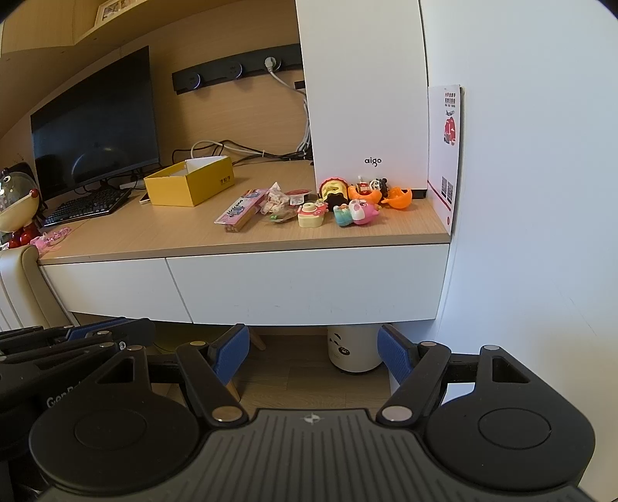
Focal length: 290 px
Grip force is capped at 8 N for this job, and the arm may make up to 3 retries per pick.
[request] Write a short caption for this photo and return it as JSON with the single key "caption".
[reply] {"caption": "A robot gripper in front of a wooden desk with a monitor and small colorful items"}
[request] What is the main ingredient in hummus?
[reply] Chickpeas
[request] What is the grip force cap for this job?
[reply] 8 N
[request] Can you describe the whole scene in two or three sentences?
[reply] A wooden desk with white drawer fronts holds a black monitor, a keyboard, a yellow box and a cluster of small colorful toys and packets. A black power strip is mounted on the wall behind it, and a white container sits on the floor under the desk. Black gripper parts with blue-grey pads fill the lower part of the view.
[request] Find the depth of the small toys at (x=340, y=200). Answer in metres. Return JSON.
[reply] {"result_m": 0.472}
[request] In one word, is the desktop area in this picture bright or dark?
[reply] Bright
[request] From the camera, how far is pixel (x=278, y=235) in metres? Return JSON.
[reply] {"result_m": 0.437}
